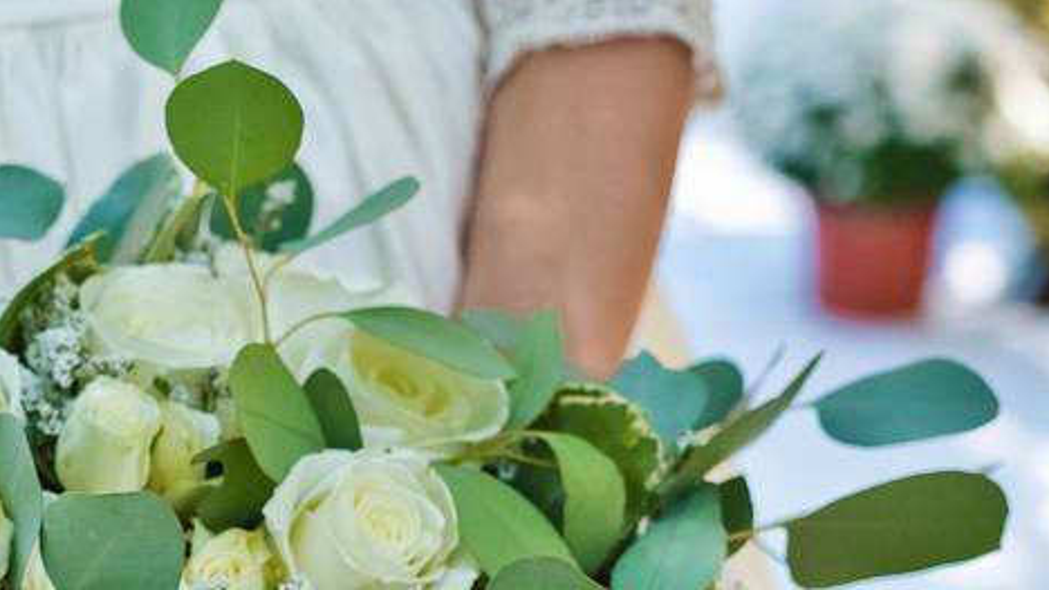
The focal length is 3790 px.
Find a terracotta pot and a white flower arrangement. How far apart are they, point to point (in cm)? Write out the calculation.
Terracotta pot: at (873, 259), depth: about 306.8 cm
White flower arrangement: at (902, 90), depth: about 296.1 cm
Offset across the image: about 14.2 cm
Depth offset = 306.8 - 296.1 = 10.7 cm
Distance = sqrt(offset across the image^2 + depth offset^2) = sqrt(14.2^2 + 10.7^2) = 17.8 cm
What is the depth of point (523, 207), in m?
1.29
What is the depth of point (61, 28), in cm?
133.1
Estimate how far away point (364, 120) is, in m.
1.34
